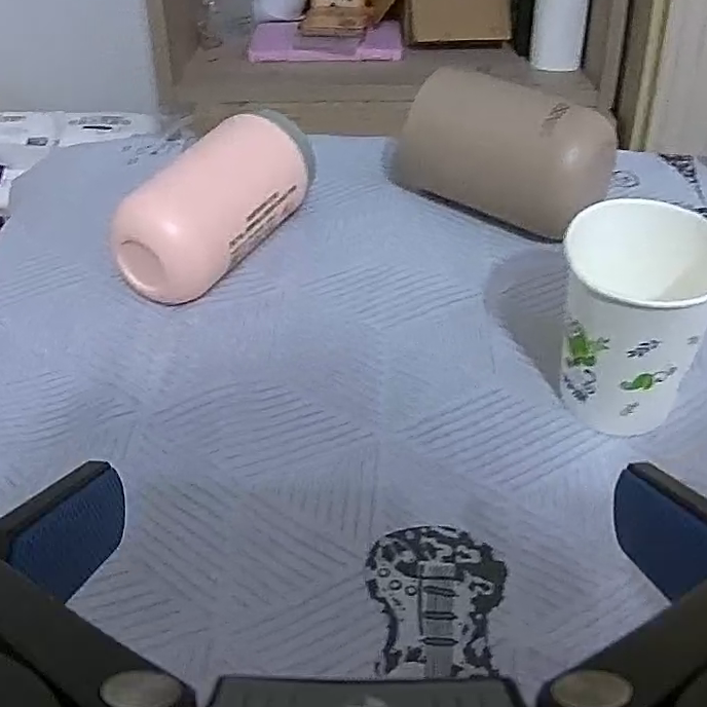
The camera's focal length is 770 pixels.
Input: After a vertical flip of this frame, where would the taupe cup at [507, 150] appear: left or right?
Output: right
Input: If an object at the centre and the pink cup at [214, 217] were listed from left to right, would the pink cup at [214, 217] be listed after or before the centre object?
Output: before
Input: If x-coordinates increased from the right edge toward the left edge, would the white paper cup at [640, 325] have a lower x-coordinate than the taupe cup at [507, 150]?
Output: yes
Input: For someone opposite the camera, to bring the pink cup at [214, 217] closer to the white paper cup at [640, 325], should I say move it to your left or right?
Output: left
